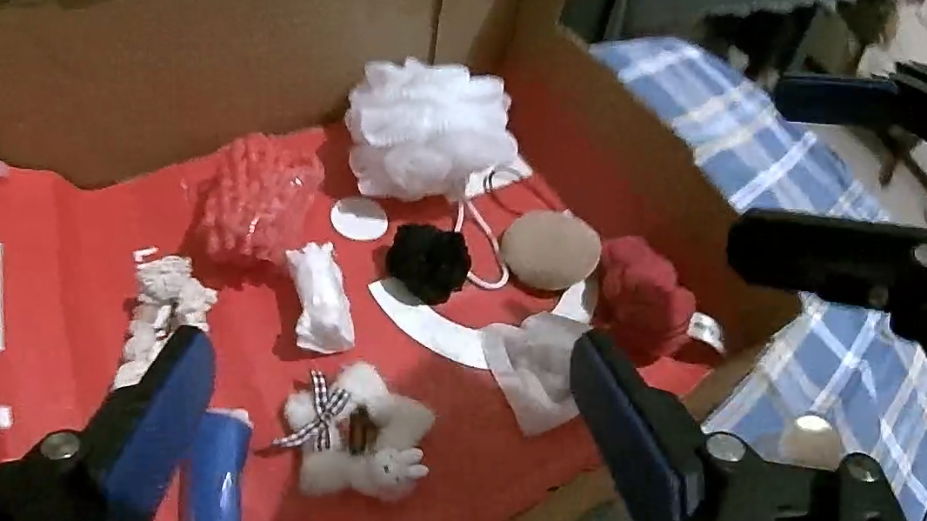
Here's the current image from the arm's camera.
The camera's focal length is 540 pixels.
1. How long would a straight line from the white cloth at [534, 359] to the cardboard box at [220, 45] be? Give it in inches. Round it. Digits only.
9
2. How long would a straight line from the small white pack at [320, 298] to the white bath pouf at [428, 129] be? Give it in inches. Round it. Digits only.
4
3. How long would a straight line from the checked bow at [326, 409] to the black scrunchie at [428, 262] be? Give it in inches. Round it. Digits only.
3
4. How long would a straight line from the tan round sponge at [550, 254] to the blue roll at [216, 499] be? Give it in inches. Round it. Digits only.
8
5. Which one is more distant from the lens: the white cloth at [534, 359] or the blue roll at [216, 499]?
white cloth
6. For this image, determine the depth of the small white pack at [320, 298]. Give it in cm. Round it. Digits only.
23
